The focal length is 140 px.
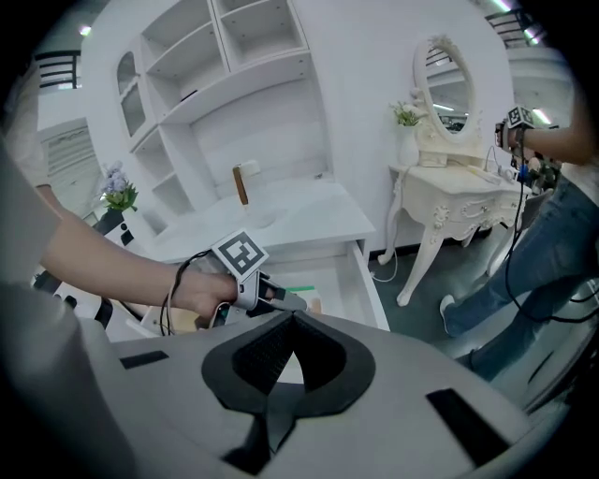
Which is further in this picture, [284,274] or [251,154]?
[251,154]

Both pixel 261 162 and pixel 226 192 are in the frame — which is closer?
pixel 261 162

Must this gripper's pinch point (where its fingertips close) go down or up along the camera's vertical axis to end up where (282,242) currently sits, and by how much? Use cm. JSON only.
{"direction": "up", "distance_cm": 4.8}

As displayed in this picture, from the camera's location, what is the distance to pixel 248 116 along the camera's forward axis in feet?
1.94

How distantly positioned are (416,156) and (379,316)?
0.84m

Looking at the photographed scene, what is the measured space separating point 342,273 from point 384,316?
17.7 centimetres

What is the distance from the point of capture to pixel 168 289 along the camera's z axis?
0.14 m

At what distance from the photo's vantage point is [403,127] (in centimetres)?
51.8

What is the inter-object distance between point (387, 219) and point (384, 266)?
41.8 centimetres

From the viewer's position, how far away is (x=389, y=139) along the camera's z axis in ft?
2.05

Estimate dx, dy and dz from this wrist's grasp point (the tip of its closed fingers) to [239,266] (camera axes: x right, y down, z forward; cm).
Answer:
(-6.5, -2.1, 6.1)

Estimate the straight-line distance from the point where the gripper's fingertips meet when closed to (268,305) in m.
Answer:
0.10

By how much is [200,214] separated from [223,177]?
292 millimetres

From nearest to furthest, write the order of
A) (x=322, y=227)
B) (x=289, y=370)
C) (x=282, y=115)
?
(x=289, y=370), (x=322, y=227), (x=282, y=115)

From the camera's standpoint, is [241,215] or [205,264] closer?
[205,264]

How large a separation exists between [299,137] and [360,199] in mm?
532

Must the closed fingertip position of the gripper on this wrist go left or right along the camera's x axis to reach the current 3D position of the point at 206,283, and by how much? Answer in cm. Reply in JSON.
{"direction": "left", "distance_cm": 10.8}

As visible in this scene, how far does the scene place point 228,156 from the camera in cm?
72.0

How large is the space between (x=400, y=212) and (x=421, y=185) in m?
0.29

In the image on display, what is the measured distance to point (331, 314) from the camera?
0.28m

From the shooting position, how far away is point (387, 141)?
63.4 cm

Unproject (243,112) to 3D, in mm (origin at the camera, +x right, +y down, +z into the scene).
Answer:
(-287, -685, 579)

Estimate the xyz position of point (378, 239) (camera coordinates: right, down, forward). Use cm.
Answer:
(64.1, -1.1, 103.1)

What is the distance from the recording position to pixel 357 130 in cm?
62.2

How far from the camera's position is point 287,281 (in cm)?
37.6

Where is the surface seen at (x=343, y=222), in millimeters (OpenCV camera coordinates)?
(106, -42, 313)

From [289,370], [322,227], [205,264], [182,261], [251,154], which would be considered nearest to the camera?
[205,264]
